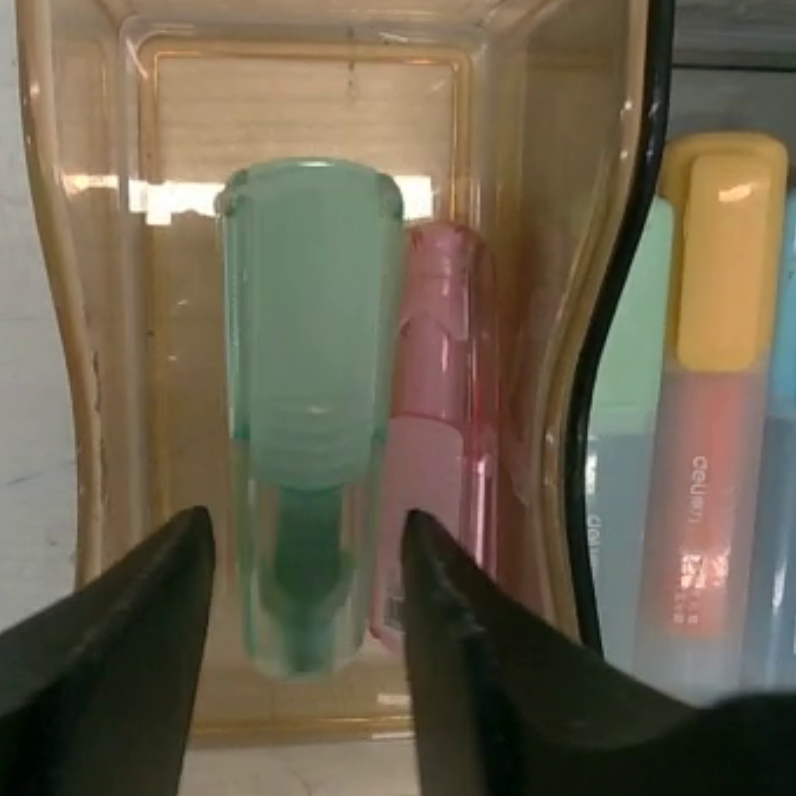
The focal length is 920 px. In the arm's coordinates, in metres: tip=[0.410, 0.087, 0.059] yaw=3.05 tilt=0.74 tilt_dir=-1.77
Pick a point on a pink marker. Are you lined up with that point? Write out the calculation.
Pink marker: at (445, 401)
Going straight down, the gripper lands at: (302, 518)
Gap right in the image: about 0.027 m
Gap up in the image: about 0.019 m
Image right, in the arm's axes = (cos(yaw), sin(yaw)) = (cos(3.05), sin(3.05)) = (-0.996, 0.091)
Image up, in the arm's axes = (-sin(yaw), cos(yaw)) = (-0.091, -0.996)
Move = gap right * image right + gap up * image up = 0.027 * (-0.996, 0.091) + 0.019 * (-0.091, -0.996) = (-0.029, -0.016) m
New position = tip + move = (0.410, 0.087) + (-0.029, -0.016) = (0.381, 0.071) m
Distance to move = sqrt((-0.029)^2 + (-0.016)^2) = 0.033 m
Lined up (within 0.02 m)? 0.033 >= 0.02, so no
